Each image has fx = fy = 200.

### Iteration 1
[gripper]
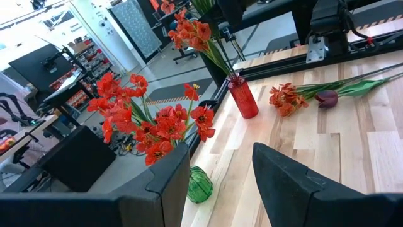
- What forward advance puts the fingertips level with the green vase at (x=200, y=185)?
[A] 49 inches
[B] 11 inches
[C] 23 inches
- [B] 11 inches
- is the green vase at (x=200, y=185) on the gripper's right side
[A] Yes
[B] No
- [B] No

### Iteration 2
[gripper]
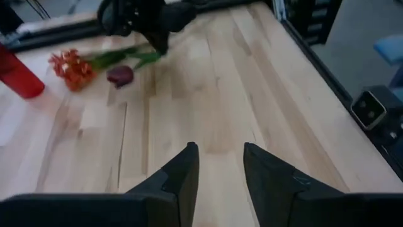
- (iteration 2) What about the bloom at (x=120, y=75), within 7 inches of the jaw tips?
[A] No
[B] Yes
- [A] No
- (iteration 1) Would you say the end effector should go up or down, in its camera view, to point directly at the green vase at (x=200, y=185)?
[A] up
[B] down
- [B] down
